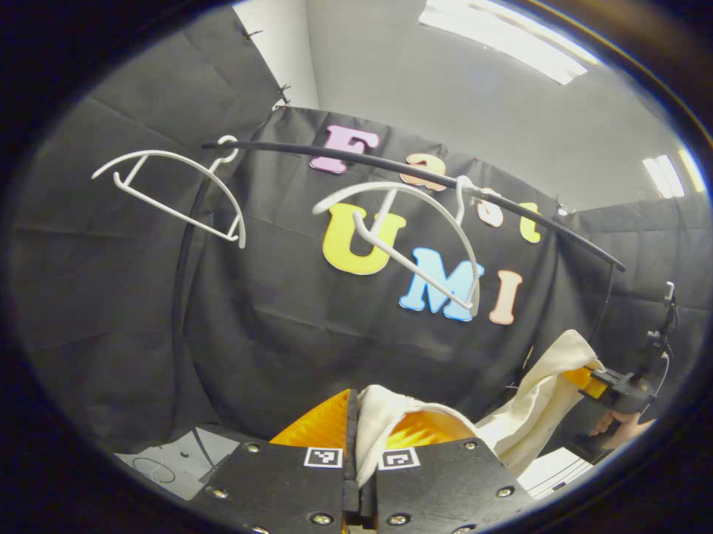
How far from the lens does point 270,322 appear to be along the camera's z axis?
2.922 ft

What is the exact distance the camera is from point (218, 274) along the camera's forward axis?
0.860 meters

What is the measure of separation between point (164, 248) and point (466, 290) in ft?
4.283

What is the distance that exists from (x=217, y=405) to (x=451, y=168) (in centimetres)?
187.0

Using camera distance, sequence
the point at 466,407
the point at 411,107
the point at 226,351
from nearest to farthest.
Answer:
the point at 226,351 → the point at 466,407 → the point at 411,107

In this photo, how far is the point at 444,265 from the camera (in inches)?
40.84

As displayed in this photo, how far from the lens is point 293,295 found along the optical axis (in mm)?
910

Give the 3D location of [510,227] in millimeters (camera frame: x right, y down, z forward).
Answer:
(838, -249, 1079)

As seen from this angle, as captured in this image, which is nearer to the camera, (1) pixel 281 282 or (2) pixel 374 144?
(1) pixel 281 282

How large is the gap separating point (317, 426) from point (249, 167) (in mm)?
1104

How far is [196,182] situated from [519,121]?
2508mm

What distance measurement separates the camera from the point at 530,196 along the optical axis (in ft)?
3.647

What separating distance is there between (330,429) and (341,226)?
921 mm

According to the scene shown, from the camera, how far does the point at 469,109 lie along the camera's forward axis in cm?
157.2

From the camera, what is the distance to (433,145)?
42.71 inches

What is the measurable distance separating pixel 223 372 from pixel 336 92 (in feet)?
9.142

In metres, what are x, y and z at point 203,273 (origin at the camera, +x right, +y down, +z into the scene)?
(-0.640, 0.028, 0.846)

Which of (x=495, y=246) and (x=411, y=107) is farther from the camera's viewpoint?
(x=411, y=107)

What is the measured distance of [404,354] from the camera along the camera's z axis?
0.965 meters

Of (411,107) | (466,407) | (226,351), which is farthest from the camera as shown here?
(411,107)

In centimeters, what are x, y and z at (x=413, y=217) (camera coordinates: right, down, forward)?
(25.5, -25.3, 102.4)

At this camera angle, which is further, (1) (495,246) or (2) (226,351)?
(1) (495,246)

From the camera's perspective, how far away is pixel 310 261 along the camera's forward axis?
93.2 cm
